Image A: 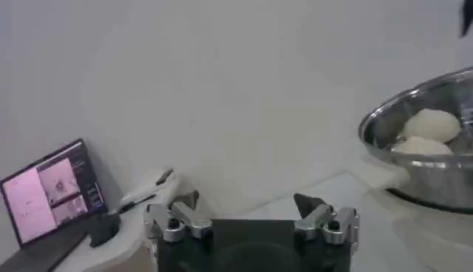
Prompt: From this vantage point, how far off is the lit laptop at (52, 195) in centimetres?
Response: I'd say 80.9 cm.

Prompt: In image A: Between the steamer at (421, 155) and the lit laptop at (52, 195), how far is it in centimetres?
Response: About 99.7 cm apart.

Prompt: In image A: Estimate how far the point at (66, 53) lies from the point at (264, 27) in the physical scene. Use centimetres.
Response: I'd say 60.0 cm.

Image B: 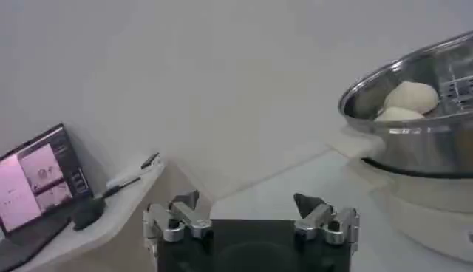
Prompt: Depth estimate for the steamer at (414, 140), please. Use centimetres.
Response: Depth: 25.8 cm.

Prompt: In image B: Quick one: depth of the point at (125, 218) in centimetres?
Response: The camera is 50.3 cm from the point at (125, 218).

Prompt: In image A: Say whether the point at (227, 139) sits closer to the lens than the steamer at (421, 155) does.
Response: No.

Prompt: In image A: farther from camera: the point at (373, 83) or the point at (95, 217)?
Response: My answer is the point at (95, 217).

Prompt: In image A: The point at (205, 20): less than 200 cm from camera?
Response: Yes.

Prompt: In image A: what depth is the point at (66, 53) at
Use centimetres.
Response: It's 73.4 cm away.

